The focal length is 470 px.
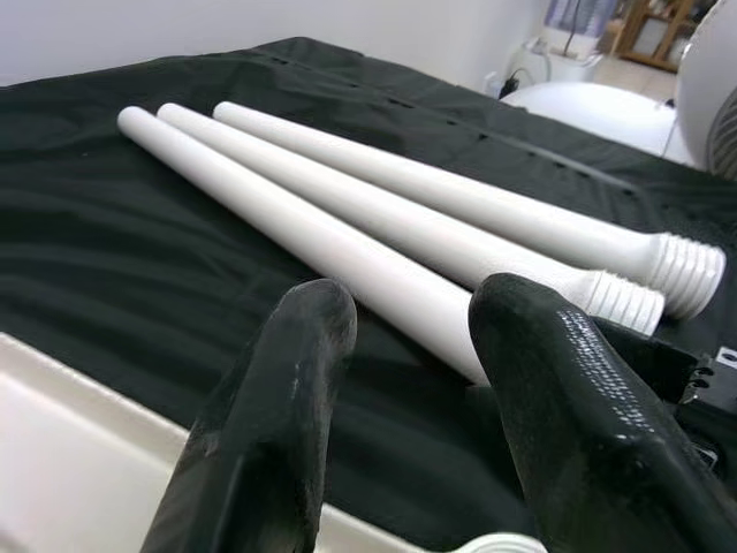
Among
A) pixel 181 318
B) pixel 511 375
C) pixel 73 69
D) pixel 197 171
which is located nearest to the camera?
pixel 511 375

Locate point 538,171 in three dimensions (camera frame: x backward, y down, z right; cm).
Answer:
(-43.8, -9.7, 15.0)

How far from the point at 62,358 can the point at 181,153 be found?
7.19 inches

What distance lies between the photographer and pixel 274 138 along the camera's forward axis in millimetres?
392

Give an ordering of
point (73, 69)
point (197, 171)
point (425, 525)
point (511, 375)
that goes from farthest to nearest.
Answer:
1. point (73, 69)
2. point (197, 171)
3. point (425, 525)
4. point (511, 375)

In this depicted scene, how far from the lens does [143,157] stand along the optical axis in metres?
0.359

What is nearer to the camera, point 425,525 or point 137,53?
point 425,525

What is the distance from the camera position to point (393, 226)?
308mm

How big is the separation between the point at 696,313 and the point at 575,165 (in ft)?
0.714

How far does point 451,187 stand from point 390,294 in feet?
0.408

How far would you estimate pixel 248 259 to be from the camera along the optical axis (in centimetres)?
28.4

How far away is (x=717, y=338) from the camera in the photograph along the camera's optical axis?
274 mm

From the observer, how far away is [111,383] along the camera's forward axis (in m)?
0.205

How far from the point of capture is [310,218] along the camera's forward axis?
28.9 centimetres

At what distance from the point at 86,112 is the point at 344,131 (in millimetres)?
219

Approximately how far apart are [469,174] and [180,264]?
0.253 m

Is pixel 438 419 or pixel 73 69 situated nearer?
pixel 438 419

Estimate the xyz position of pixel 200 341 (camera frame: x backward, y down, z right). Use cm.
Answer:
(-23.0, 3.2, -8.6)

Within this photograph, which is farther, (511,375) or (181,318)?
(181,318)

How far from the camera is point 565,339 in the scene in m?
0.068

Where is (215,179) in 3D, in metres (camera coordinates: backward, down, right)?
(-0.323, -0.067, -0.111)

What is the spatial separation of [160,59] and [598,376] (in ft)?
1.853

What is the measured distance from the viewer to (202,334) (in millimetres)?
234
